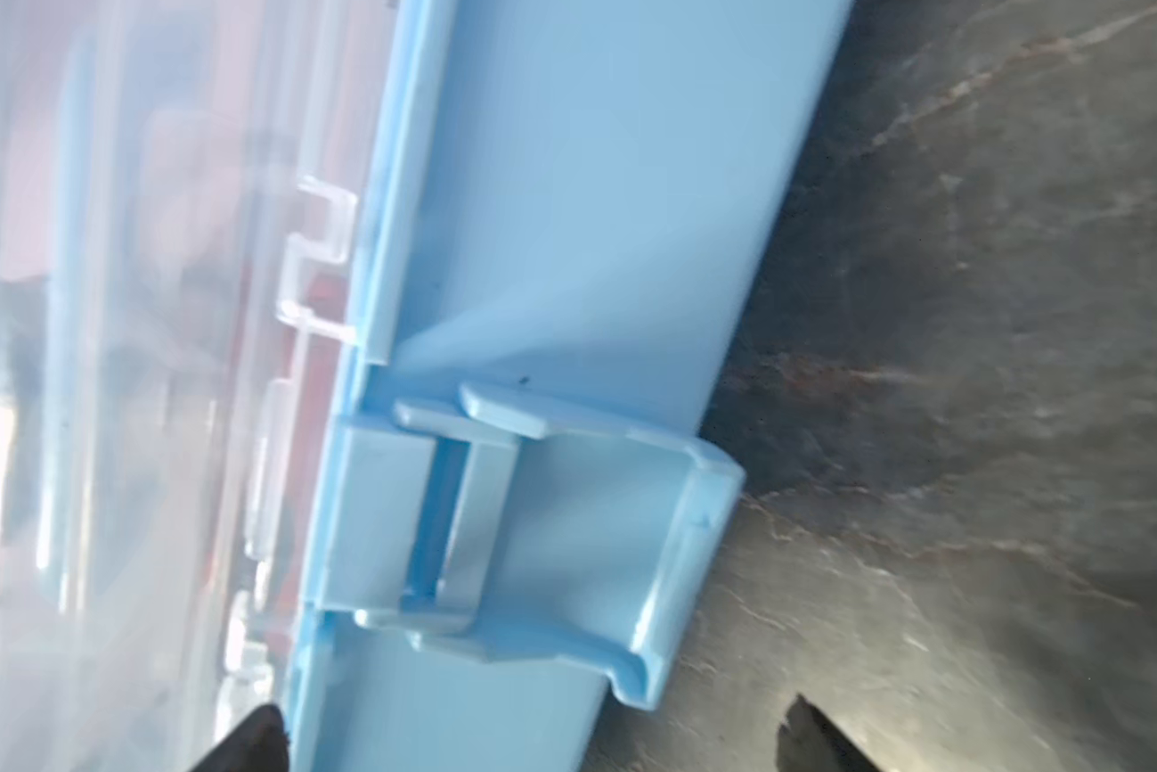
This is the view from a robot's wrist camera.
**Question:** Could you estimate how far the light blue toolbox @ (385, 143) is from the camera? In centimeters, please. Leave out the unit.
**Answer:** 8.3

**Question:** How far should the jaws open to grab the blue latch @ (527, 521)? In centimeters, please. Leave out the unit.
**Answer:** 4.2

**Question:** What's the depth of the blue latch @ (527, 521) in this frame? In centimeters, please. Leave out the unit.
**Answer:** 10.0

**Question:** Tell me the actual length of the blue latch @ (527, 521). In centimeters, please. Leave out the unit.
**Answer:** 6.4

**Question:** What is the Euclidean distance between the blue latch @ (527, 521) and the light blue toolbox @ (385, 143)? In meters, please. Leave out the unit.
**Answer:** 0.058

